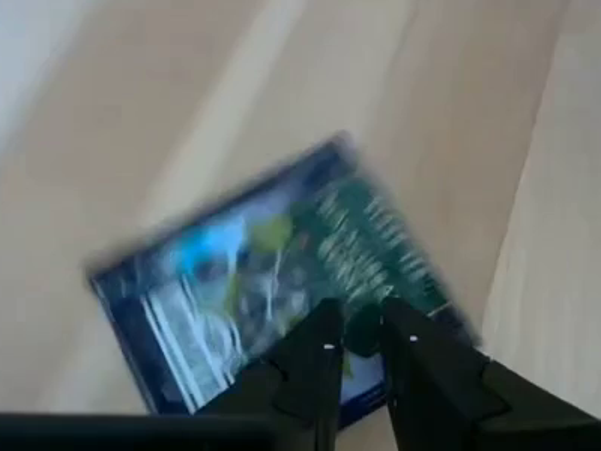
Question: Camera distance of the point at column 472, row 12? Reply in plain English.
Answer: Somewhere near 6.2 inches.

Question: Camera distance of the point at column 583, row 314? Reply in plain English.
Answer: Somewhere near 4.9 inches.

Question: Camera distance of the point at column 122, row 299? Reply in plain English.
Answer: Somewhere near 4.6 inches.

